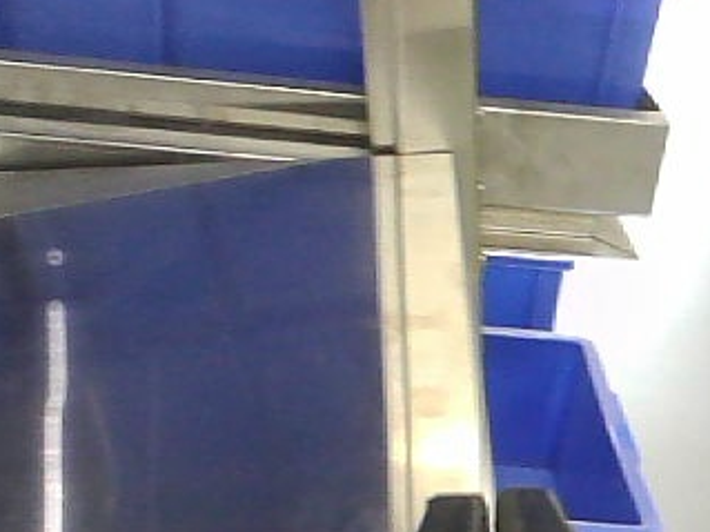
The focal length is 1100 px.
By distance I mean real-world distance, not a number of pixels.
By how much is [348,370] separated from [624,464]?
0.669 meters

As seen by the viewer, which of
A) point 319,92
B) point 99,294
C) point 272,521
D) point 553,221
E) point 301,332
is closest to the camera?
point 272,521

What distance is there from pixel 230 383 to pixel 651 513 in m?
0.649

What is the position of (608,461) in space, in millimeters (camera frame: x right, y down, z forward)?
(255, 198, 1085)

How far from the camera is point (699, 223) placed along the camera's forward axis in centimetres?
237.7

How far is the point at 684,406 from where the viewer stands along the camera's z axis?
175.2 cm

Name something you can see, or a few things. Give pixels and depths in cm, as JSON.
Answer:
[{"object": "small blue bin", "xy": [564, 444], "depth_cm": 126.0}]

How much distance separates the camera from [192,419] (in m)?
0.425

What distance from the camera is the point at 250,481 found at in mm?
387

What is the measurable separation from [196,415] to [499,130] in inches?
13.88

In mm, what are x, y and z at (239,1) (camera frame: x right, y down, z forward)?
(-72, -170, 727)

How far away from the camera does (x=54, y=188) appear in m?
0.646

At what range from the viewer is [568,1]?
0.717 meters

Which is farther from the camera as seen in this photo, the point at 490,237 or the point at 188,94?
the point at 490,237

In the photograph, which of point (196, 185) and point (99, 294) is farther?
point (196, 185)

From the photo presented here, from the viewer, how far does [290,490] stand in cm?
38.1

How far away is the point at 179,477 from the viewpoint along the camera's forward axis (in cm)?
39.2

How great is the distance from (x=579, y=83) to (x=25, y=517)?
0.493m
